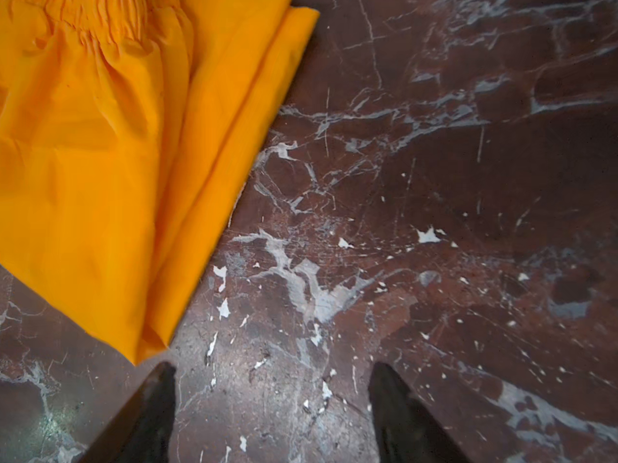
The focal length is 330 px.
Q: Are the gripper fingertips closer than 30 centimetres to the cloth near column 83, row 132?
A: yes
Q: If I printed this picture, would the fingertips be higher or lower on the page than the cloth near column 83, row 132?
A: lower
